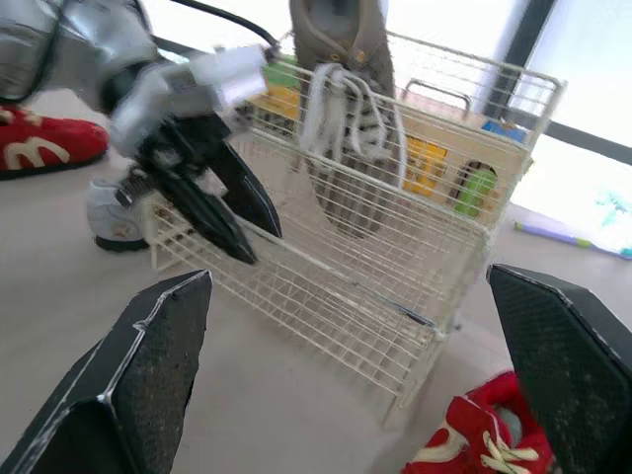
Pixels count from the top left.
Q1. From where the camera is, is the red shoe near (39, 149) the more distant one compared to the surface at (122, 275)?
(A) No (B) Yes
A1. (B)

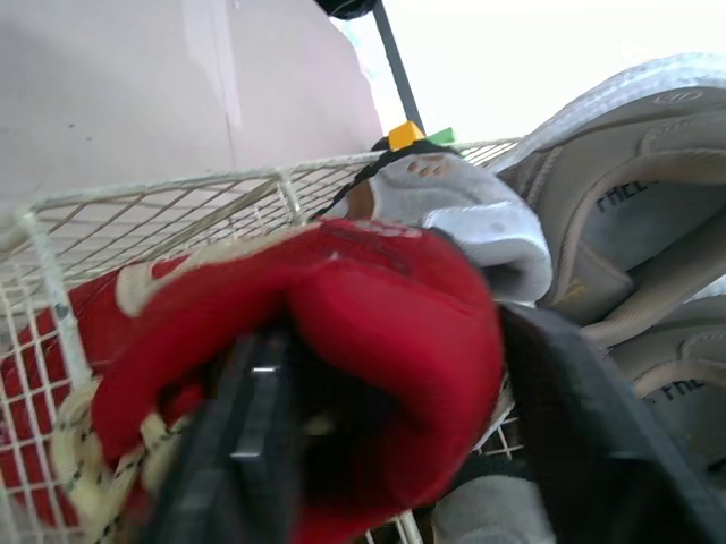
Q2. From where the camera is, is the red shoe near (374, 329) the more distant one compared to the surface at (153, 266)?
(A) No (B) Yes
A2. (A)

